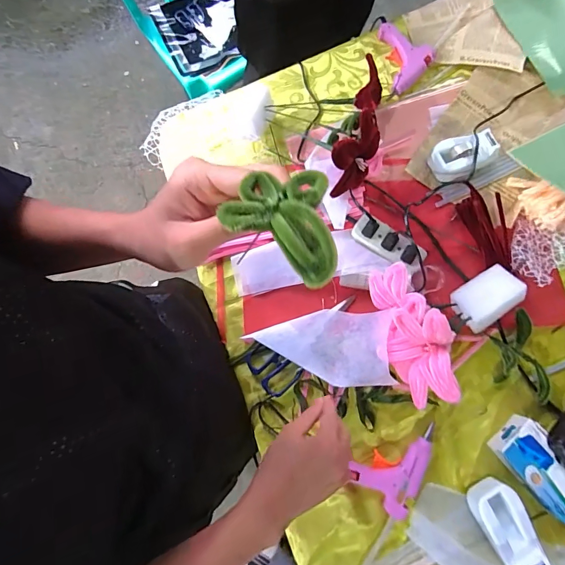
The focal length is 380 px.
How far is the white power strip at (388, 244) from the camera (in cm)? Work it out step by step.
Opposite edges: (354, 224), (421, 262)
Actual span ≈ 11.7 cm
Span in the image = √((421 − 354)² + (262 − 224)²) = 77 px
Depth = focal length × actual span ÷ span in the image = 380 × 11.7 ÷ 77 = 57.7 cm
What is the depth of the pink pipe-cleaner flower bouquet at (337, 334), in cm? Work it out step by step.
Opposite edges: (247, 336), (455, 335)
Actual span ≈ 28.0 cm
Span in the image = √((455 − 247)² + (336 − 335)²) = 208 px
Depth = focal length × actual span ÷ span in the image = 380 × 28.0 ÷ 208 = 51.2 cm
